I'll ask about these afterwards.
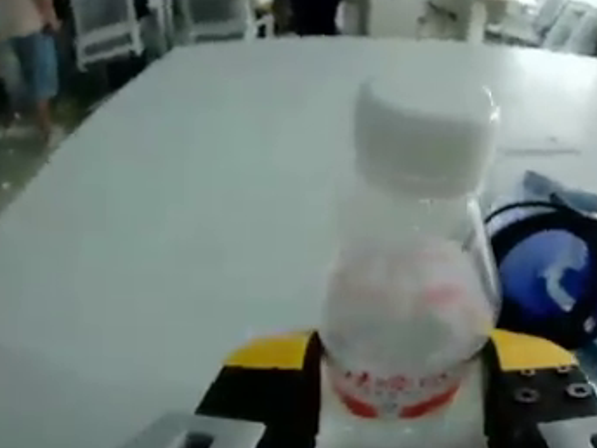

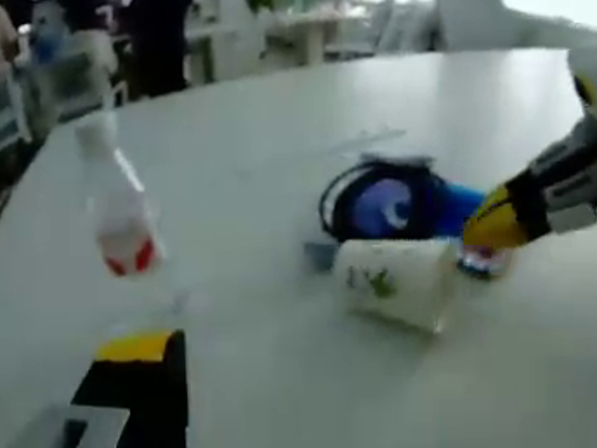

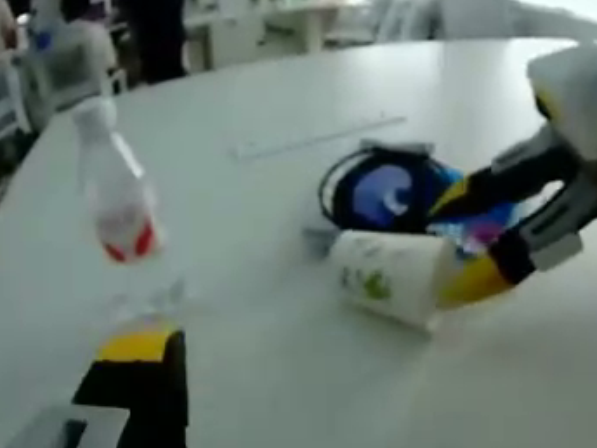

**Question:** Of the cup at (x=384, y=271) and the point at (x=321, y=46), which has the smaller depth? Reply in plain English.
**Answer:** In the depth comparison of the cup at (x=384, y=271) and the point at (x=321, y=46), the closer one is the cup at (x=384, y=271).

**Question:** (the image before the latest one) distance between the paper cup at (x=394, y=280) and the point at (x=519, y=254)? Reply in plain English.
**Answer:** Measured in 3D, the distance from the paper cup at (x=394, y=280) to the point at (x=519, y=254) is 0.161 m.

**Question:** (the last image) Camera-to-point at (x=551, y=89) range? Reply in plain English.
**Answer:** The camera is separated from the point at (x=551, y=89) by 0.153 m.

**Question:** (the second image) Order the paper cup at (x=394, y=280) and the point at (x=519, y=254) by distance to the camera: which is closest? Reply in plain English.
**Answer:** Of the point at (x=519, y=254) and the paper cup at (x=394, y=280), the one nearer the lens is the paper cup at (x=394, y=280).

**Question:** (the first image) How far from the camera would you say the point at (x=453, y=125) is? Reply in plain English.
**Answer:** The point at (x=453, y=125) appears at a camera distance of 0.061 m.

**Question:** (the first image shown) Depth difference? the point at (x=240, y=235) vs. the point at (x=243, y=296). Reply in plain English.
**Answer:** From the camera, the point at (x=240, y=235) is more distant than the point at (x=243, y=296) by 0.048 m.

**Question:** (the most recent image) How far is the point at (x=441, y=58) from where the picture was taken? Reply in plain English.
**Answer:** Measured from the camera, the point at (x=441, y=58) is 0.951 m away.

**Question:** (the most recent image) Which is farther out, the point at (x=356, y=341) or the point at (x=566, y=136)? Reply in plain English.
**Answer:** When the point at (x=356, y=341) and the point at (x=566, y=136) are compared by camera distance, the farther is the point at (x=356, y=341).

